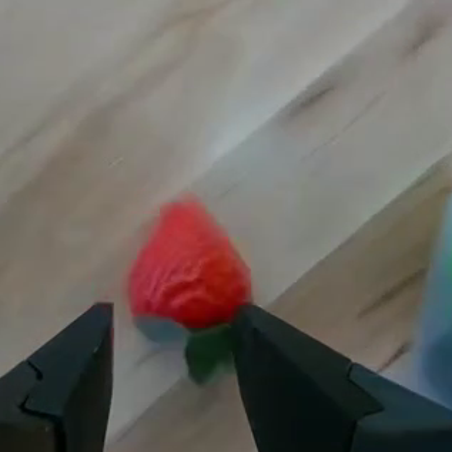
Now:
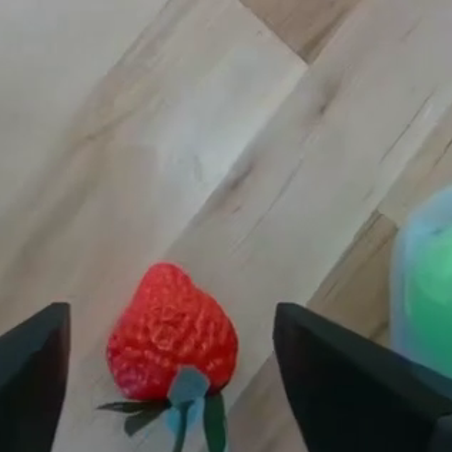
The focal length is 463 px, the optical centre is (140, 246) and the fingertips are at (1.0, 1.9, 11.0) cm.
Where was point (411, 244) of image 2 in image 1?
out of view
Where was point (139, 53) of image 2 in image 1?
out of view
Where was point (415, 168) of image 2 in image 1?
out of view
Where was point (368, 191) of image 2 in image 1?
[440, 140]
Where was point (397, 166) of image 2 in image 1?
out of view
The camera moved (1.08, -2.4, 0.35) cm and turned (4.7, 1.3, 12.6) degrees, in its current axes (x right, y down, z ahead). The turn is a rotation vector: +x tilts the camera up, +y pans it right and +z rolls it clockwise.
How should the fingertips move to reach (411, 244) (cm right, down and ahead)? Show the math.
Match in image 1: out of view, so can't triangulate
Estimated depth ≈ 13.5 cm
Right of the camera = (x - centre x) × depth / focal length = (411 - 140) × 13.5 / 463 = 7.9 cm
Down from the camera = (y - centre y) × depth / focal length = (244 - 246) × 13.5 / 463 = -0.1 cm
Offset = (right, down, depth) - fingertips = (7.9, -0.1, 13.5) - (1.0, 1.9, 11.0) = (6.9, -2.0, 2.5) cm
Between the fingers? no
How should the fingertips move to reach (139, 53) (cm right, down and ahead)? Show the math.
Match in image 1: out of view, so can't triangulate
Estimated depth ≈ 13.3 cm
Right of the camera = (x - centre x) × depth / focal length = (139 - 140) × 13.3 / 463 = 0.0 cm
Down from the camera = (y - centre y) × depth / focal length = (53 - 246) × 13.3 / 463 = -5.5 cm
Offset = (right, down, depth) - fingertips = (0.0, -5.5, 13.3) - (1.0, 1.9, 11.0) = (-1.0, -7.4, 2.3) cm
Between the fingers? no
